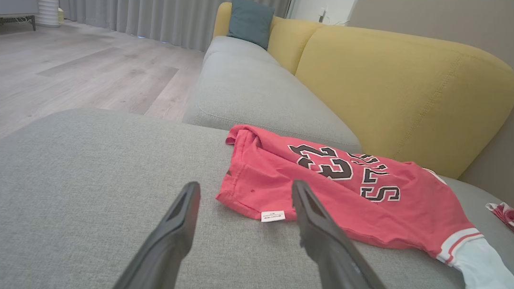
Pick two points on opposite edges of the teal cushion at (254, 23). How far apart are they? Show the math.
Actual span ≈ 42.8 cm
Edges: (231, 16), (269, 28)
Apparent span = sqrt((269 - 231)^2 + (28 - 16)^2) = 40 px
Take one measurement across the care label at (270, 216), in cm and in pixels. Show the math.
Actual span ≈ 2.6 cm
Edges: (261, 217), (285, 215)
Apparent span = sqrt((285 - 261)^2 + (217 - 215)^2) = 24 px
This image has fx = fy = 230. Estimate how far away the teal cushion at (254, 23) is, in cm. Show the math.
Distance from the camera = focal length * actual span / apparent span = 230 * 42.8 / 40 = 246.1 cm
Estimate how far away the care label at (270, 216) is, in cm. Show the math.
Distance from the camera = focal length * actual span / apparent span = 230 * 2.6 / 24 = 24.9 cm
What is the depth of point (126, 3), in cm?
302.3
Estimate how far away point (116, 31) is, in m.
3.168
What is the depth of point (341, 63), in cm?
103.8
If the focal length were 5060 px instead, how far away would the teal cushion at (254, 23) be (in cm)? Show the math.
Distance from the camera = focal length * actual span / apparent span = 5060 * 42.8 / 40 = 5414.2 cm
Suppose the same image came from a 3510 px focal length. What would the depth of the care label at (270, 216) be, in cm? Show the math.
Distance from the camera = focal length * actual span / apparent span = 3510 * 2.6 / 24 = 380.2 cm
